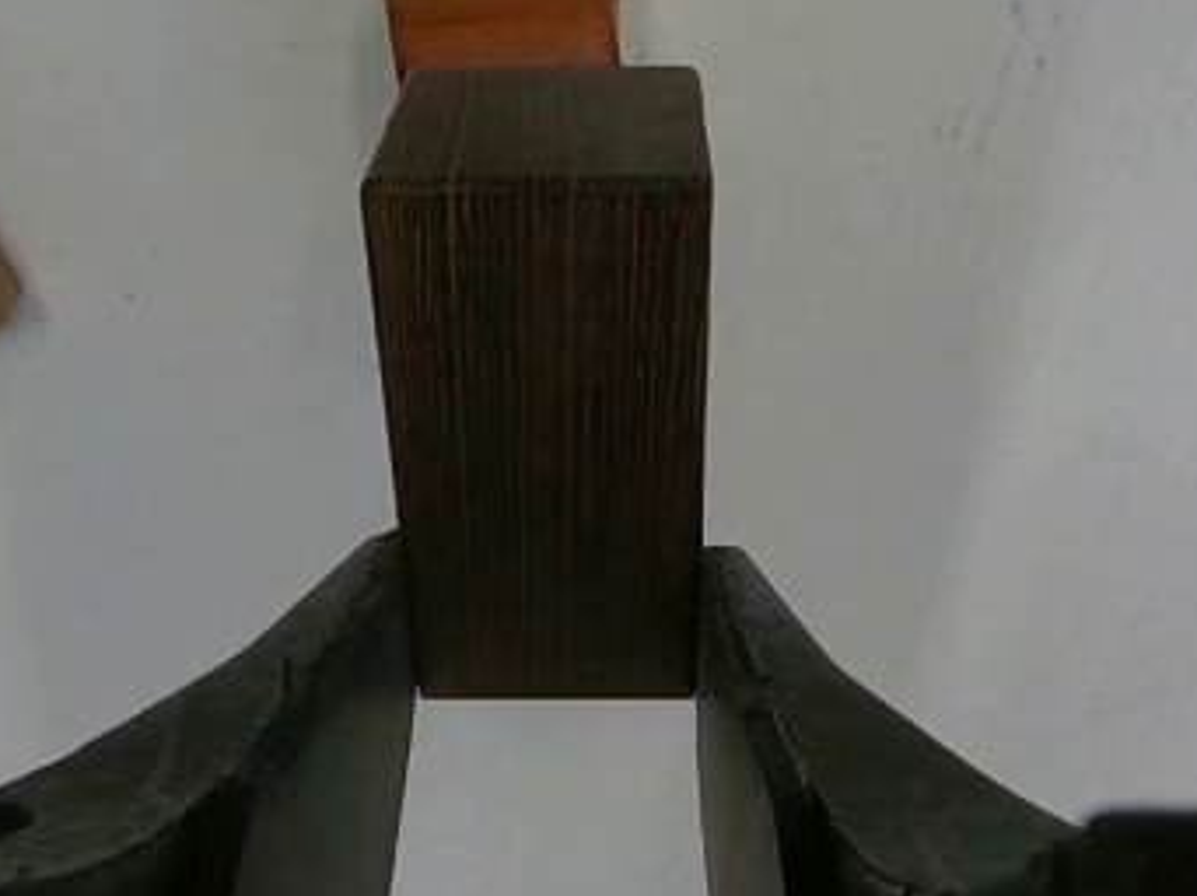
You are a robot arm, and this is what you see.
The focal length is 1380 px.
<question>Discarding the one that sits lower in the picture, which of the dark brown block at pixel (547, 372) or the reddish-orange block at pixel (495, 5) is kept?
A: the reddish-orange block
B: the dark brown block</question>
<answer>A: the reddish-orange block</answer>
<question>Suppose a haze effect is added that grows stronger toward the bottom of the picture; which of the dark brown block at pixel (547, 372) or the reddish-orange block at pixel (495, 5) looks hazier?
A: the reddish-orange block
B: the dark brown block</question>
<answer>B: the dark brown block</answer>
